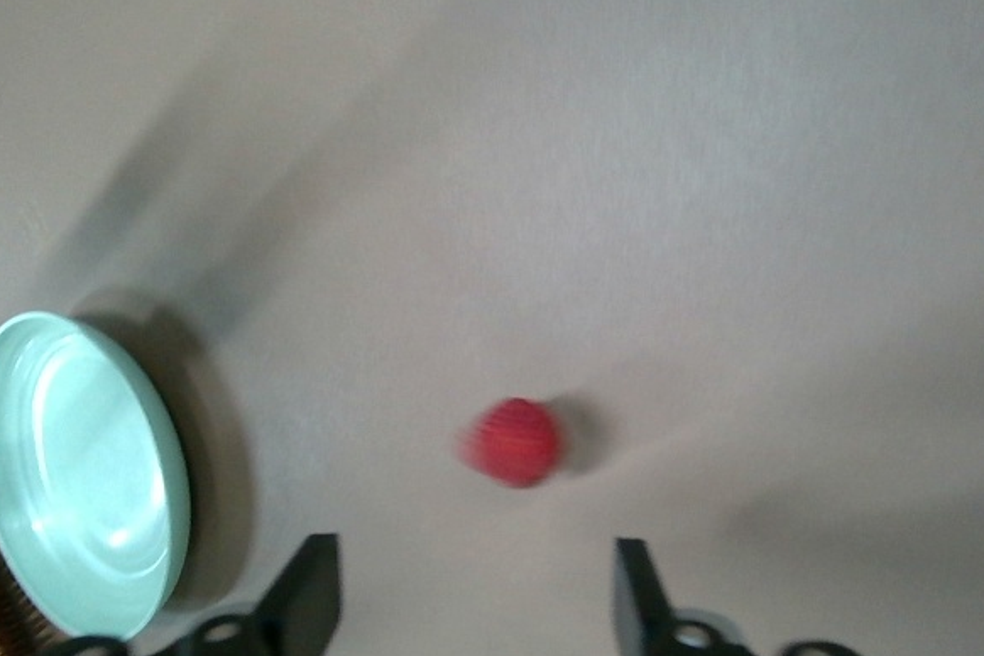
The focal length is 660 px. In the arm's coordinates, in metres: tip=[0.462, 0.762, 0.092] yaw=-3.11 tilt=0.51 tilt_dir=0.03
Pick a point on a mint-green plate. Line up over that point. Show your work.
Mint-green plate: at (82, 464)
Spot straight below the gripper: (614, 460)
Offset right in the image ~ -0.335 m
Offset up in the image ~ -0.045 m
Image right, in the arm's axes = (cos(yaw), sin(yaw)) = (cos(-3.11), sin(-3.11)) = (-1.000, -0.032)
Image up, in the arm's axes = (-sin(yaw), cos(yaw)) = (0.032, -1.000)
Move = offset right * image right + offset up * image up = -0.335 * (-1.000, -0.032) + (-0.045) * (0.032, -1.000) = (0.334, 0.056) m
Target = tip + move = (0.462, 0.762) + (0.334, 0.056) = (0.796, 0.818) m
Distance to move = sqrt(0.334**2 + 0.056**2) = 0.339 m
Already lined up (within 0.02 m)? 0.339 >= 0.02, so no
